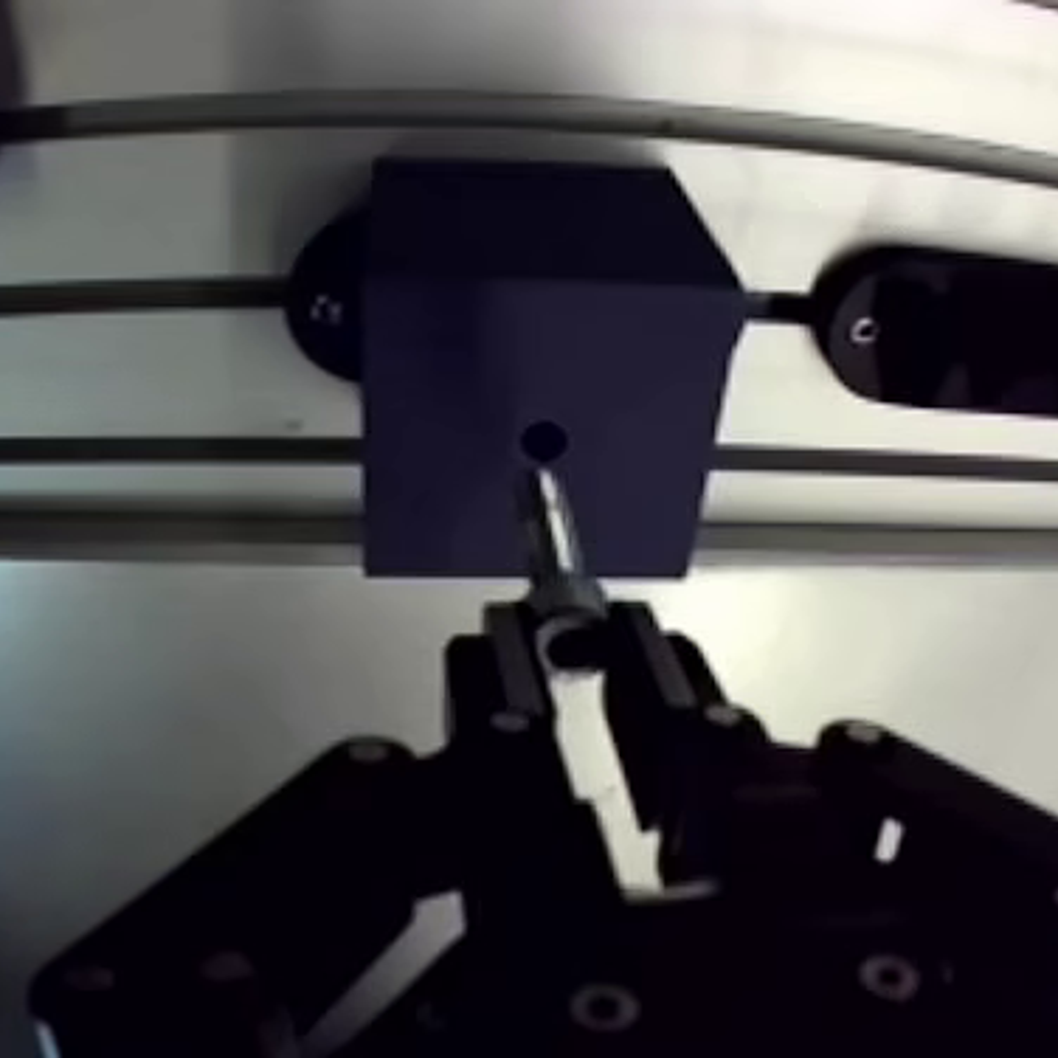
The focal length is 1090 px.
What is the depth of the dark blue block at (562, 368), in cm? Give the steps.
Physical span ≈ 7.3 cm
Edges: (364, 368), (727, 368)
Span in pixels = 727 − 364 = 363 px
Distance from the camera = focal length × physical span / span in pixels = 1090 × 7.3 / 363 = 21.9 cm
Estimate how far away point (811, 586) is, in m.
0.321
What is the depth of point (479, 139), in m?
0.248
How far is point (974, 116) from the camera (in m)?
0.232
